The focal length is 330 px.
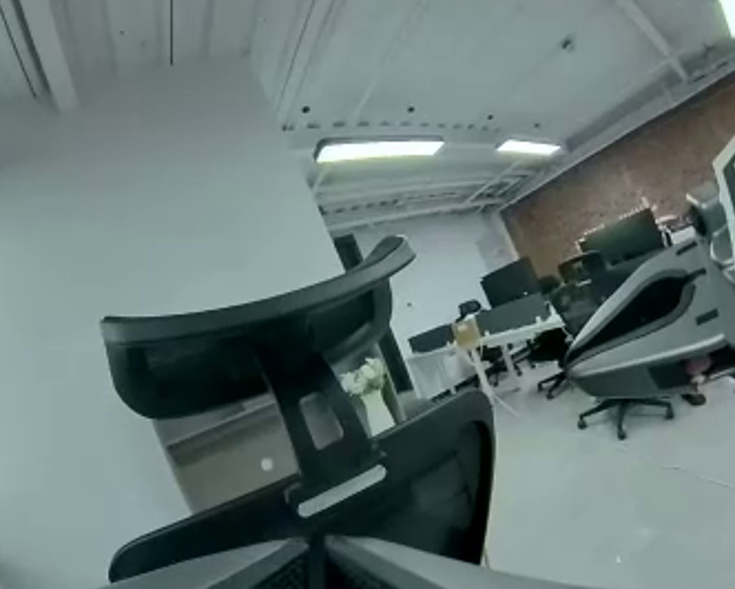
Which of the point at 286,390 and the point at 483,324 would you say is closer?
the point at 286,390

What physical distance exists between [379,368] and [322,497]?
0.914 metres

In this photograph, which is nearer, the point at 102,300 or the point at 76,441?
the point at 76,441

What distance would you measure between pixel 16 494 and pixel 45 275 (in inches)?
31.62

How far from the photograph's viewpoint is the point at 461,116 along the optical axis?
10.945ft

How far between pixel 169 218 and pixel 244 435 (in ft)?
3.000

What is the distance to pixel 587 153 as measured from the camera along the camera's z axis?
4.592 meters

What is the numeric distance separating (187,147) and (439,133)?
2643mm

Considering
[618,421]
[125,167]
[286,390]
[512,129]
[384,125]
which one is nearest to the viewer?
[286,390]

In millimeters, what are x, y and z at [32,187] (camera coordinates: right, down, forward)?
(-1334, -545, 1005)

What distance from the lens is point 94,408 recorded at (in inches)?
33.67

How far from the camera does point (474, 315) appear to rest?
345.4 centimetres

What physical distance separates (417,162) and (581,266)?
2.359 m

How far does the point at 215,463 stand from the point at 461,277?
15.249 feet

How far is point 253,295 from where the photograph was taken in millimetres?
1270

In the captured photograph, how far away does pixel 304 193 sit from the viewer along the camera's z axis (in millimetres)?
1548

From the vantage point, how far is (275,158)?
1.551 m

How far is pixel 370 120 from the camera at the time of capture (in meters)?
2.896

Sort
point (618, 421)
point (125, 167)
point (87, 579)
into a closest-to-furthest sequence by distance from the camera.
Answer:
point (87, 579)
point (125, 167)
point (618, 421)

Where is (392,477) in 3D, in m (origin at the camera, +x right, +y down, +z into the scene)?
(0.032, 0.195, 0.326)

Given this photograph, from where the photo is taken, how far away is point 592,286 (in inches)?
75.75

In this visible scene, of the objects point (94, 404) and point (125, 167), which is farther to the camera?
point (125, 167)

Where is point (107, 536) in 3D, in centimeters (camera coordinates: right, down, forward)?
(-84.3, 75.1, 69.0)
